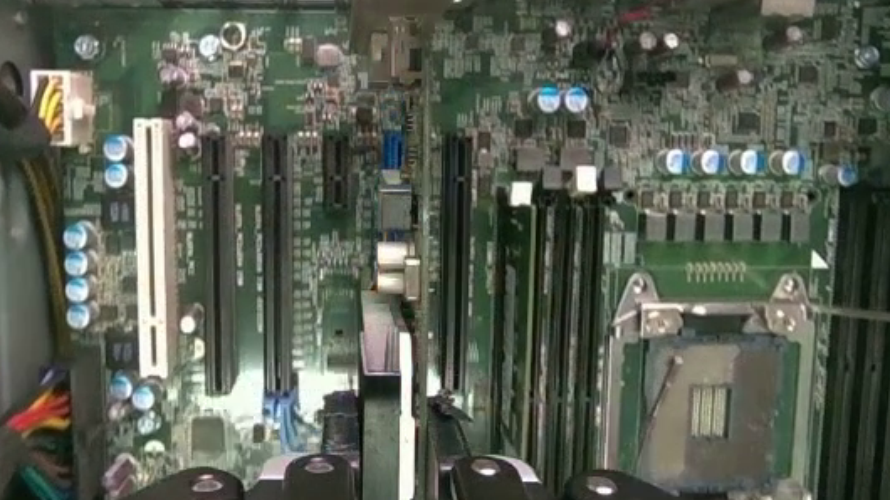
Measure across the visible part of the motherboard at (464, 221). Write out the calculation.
Physical span: about 27.3 cm
Endpoints: (66, 212), (835, 231)
Span in pixels = sqrt((835 - 66)^2 + (231 - 212)^2) = 769 px
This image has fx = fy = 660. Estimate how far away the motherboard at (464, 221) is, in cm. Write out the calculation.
Distance = focal length * physical span / span in pixels = 660 * 27.3 / 769 = 23.4 cm
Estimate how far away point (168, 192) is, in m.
0.22
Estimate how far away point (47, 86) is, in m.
0.20
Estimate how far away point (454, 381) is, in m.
0.23
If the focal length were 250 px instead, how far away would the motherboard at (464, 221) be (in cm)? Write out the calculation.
Distance = focal length * physical span / span in pixels = 250 * 27.3 / 769 = 8.9 cm
